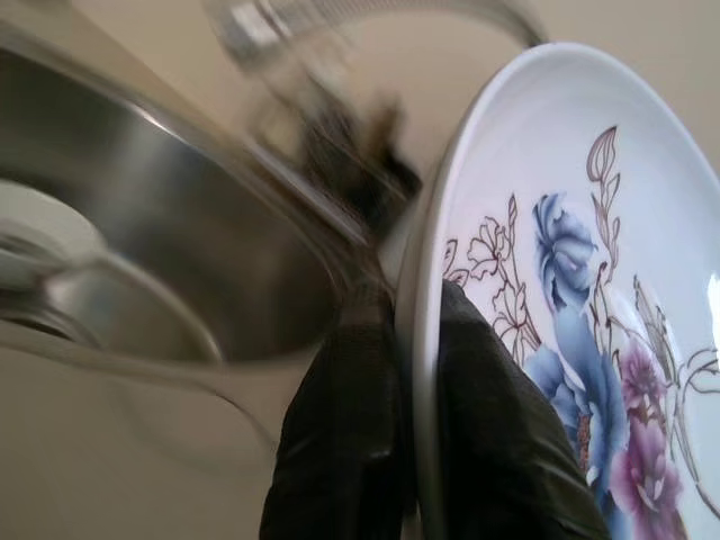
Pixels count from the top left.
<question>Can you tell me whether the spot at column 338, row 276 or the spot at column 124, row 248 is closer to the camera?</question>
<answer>the spot at column 338, row 276</answer>
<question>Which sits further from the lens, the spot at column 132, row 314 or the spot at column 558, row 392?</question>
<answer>the spot at column 132, row 314</answer>
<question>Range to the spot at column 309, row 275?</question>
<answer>roughly 404 mm</answer>
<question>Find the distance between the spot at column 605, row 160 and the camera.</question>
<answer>roughly 156 mm</answer>
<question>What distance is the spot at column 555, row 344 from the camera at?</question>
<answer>roughly 133 mm</answer>
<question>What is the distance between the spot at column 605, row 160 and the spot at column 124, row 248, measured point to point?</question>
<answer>roughly 450 mm</answer>
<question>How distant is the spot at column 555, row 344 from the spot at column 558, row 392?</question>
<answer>roughly 14 mm</answer>
